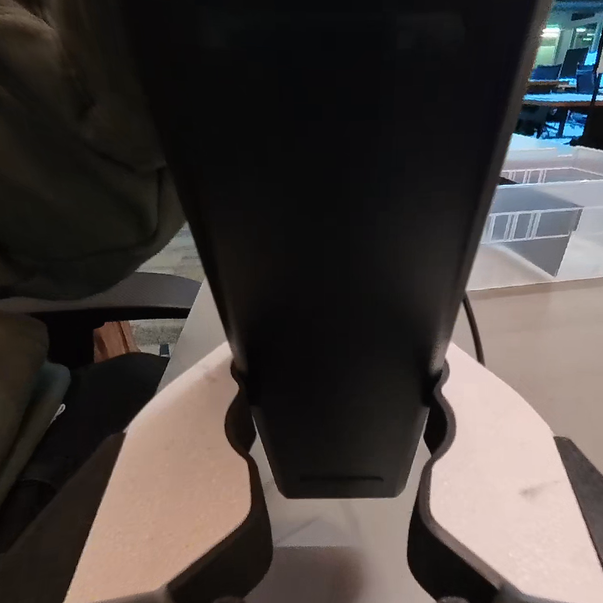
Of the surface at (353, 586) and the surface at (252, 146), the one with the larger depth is the surface at (353, 586).
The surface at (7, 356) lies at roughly 279 mm from the camera.
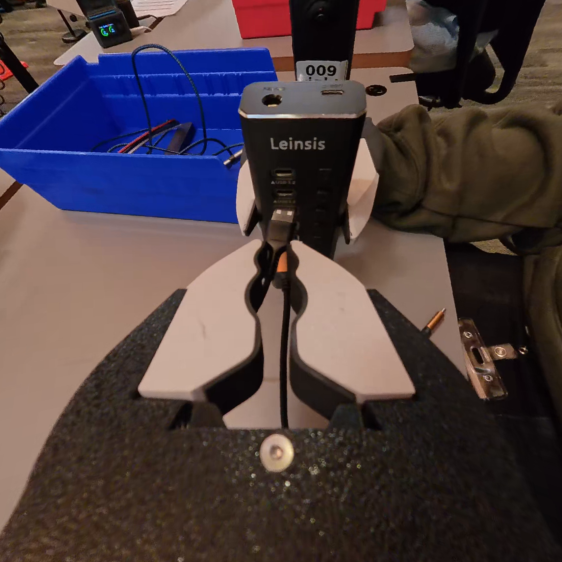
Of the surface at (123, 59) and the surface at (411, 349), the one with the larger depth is the surface at (123, 59).
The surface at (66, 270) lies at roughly 315 mm from the camera.
